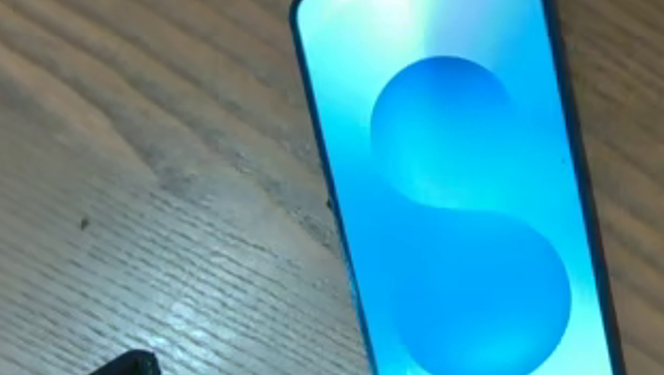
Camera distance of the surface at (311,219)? 22.2 cm.
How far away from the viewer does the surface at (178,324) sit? 23.2 cm.
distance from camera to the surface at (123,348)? 23.5 cm.
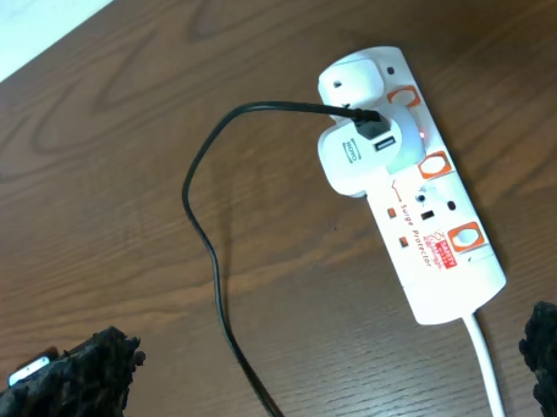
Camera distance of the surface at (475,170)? 28.0 cm.
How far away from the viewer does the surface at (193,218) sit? 38.2 cm.
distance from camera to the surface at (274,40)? 35.9 cm.
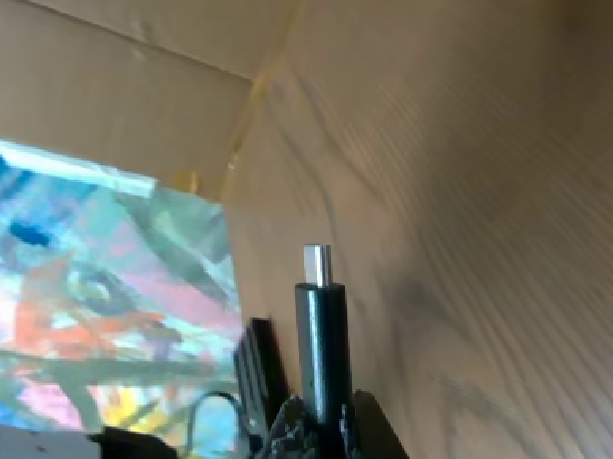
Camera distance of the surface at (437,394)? 29.8 cm.
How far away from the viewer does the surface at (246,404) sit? 50.9 cm.
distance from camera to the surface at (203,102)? 77.8 cm.
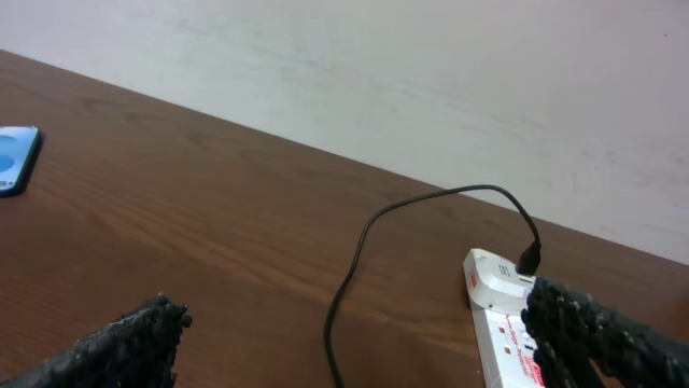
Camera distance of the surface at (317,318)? 30.6 cm.
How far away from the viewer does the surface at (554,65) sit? 50.4 cm.
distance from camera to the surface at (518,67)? 51.6 cm.
